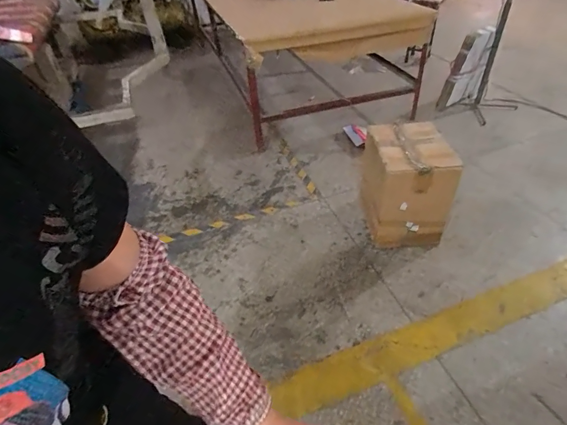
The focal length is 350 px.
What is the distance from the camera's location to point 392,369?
1.27m

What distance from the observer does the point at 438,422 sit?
3.707ft

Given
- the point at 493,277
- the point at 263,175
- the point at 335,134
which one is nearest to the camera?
the point at 493,277

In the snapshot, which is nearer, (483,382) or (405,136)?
(483,382)

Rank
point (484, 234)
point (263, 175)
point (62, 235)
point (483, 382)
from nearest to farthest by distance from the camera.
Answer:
point (62, 235)
point (483, 382)
point (484, 234)
point (263, 175)

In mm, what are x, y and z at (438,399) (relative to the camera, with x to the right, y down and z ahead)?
(530, 638, 1188)

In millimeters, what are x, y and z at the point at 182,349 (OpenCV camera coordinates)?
(-113, 154, 403)

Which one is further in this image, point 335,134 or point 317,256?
point 335,134

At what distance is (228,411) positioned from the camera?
0.41 metres

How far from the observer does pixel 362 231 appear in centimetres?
177.5

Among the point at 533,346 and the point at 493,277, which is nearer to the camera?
the point at 533,346

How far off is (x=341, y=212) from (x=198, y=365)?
5.321 ft

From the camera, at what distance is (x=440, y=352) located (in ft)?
4.21

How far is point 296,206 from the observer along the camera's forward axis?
2.01 m

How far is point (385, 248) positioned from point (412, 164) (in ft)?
1.52

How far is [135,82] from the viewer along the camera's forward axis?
87.77 inches

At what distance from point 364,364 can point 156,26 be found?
2528 mm

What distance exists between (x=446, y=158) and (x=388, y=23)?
4.332ft

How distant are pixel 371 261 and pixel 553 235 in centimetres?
91.3

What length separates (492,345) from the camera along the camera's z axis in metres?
1.31

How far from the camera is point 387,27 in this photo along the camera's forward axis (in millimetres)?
2260

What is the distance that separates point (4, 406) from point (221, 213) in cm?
182.0

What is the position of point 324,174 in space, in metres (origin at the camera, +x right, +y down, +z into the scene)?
(0.279, -0.254, 2.380)
